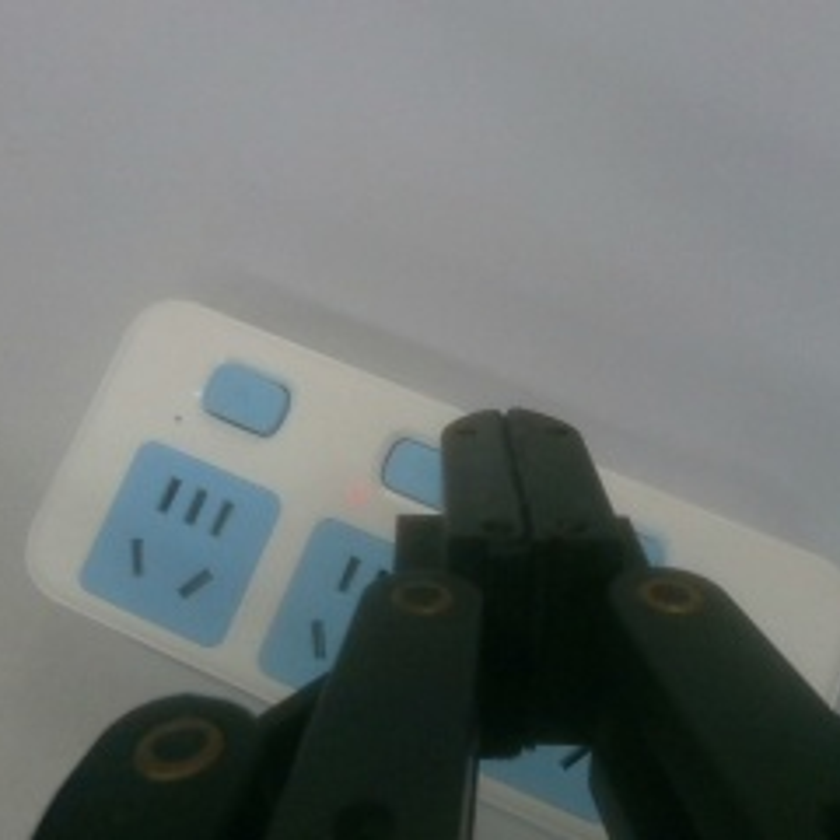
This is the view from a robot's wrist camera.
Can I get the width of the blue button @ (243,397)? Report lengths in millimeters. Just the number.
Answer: 18
